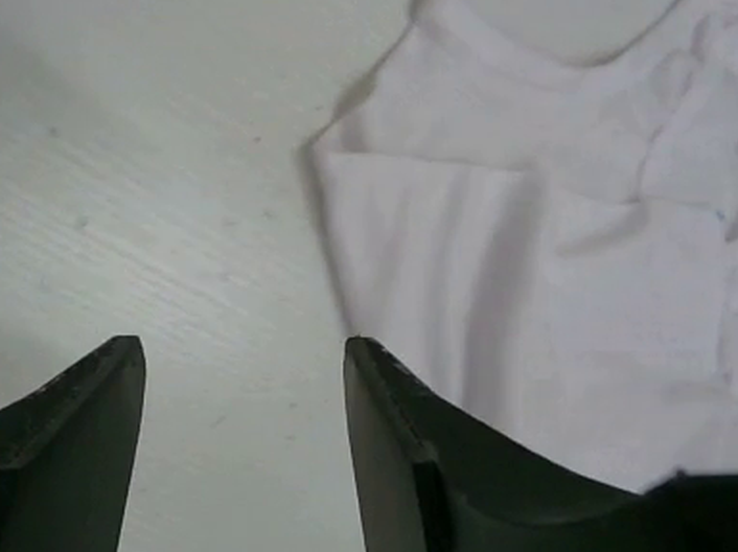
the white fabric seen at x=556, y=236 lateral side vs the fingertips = right
